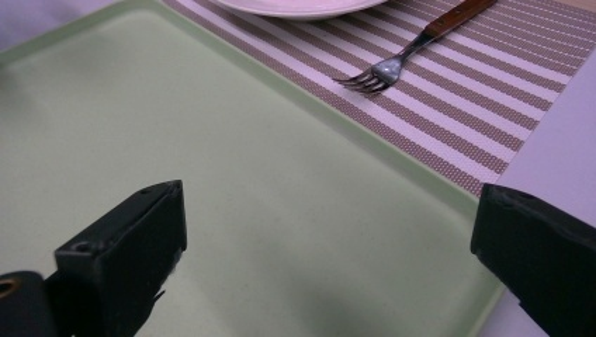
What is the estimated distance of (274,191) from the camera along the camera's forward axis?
0.578 ft

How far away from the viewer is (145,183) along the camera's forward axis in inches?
7.30

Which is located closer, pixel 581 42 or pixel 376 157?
pixel 376 157

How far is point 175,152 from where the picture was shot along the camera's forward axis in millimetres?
197

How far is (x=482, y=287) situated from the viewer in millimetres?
139

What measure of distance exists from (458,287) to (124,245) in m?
0.14

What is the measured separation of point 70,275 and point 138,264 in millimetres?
13

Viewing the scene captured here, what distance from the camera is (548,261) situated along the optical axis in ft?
0.22

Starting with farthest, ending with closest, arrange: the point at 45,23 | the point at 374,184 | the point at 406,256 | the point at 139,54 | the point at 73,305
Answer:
the point at 45,23 → the point at 139,54 → the point at 374,184 → the point at 406,256 → the point at 73,305

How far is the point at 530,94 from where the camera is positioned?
21.2 cm

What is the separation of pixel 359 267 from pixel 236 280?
0.06 meters

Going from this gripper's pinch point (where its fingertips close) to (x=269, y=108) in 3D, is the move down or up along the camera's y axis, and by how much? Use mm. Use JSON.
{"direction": "up", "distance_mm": 48}

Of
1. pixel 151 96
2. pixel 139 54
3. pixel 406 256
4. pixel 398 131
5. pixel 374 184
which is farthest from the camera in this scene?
pixel 139 54

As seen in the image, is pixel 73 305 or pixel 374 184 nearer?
pixel 73 305

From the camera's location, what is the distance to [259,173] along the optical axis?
18.4 cm

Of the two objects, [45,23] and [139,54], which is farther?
[45,23]

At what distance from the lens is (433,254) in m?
0.15

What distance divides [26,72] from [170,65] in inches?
5.03

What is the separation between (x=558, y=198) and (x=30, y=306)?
221 mm

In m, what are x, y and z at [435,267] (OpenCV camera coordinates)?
(0.066, 0.048, 0.146)

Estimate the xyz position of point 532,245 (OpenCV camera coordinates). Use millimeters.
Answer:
(54, 18, 70)

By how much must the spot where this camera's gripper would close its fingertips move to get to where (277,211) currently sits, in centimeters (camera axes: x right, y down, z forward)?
(-2.0, 1.7, 5.6)

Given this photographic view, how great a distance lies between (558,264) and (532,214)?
0.038 ft

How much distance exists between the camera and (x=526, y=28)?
255 mm

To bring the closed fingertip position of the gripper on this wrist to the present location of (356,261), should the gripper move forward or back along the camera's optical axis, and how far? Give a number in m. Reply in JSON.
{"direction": "forward", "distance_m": 0.038}

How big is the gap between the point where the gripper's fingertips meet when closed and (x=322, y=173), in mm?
69

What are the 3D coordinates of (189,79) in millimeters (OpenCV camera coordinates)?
(-84, -69, 238)
